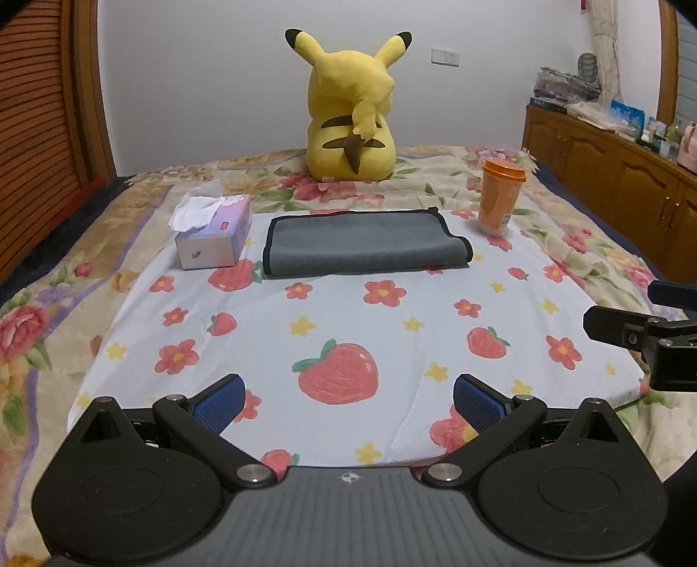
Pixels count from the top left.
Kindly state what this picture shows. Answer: The picture shows a black gripper in front of a strawberry-print cloth holding a tissue box, a grey mat and an orange cup, with a yellow Pikachu plush behind them.
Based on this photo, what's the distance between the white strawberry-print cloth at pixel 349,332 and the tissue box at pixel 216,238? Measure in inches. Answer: 9.2
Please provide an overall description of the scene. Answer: A white cloth printed with strawberries and flowers is spread over a larger floral fabric, and a tissue box, a grey mat with black edging and an orange lidded cup rest on it. A yellow Pikachu plush sits behind them with its back to the camera, against a pale wall. A wooden cabinet with various items on top stands to the right, and a black gripper occupies the foreground.
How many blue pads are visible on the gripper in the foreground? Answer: There are two blue pads visible on the gripper.
